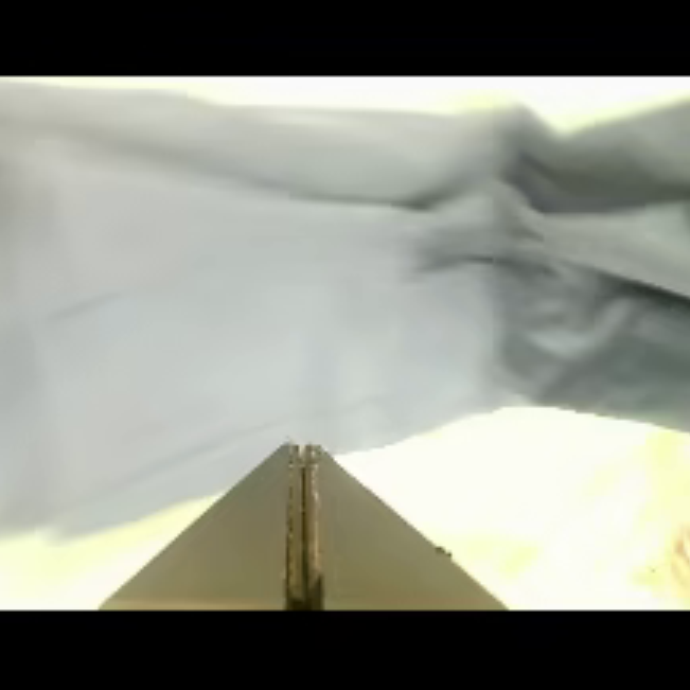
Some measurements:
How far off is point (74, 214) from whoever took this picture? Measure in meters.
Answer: 0.283 meters from the camera.
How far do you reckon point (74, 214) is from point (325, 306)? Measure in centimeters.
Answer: It's about 12.2 centimeters.
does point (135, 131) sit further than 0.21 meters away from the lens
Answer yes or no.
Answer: Yes.
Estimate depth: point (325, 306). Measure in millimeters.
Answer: Somewhere near 357 millimeters.
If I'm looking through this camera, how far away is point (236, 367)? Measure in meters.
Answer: Maybe 0.336 meters.
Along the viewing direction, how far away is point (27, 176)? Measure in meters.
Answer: 0.270 meters or so.
